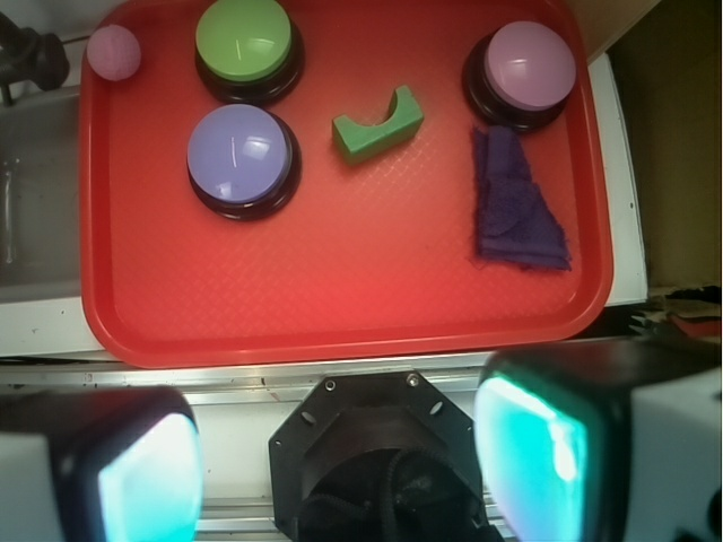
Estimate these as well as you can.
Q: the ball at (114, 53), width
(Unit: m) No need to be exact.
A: 0.04 m
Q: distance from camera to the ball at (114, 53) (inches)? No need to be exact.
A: 11 in
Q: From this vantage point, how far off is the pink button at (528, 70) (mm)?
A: 288 mm
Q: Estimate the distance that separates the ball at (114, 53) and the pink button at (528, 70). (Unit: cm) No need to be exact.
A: 33 cm
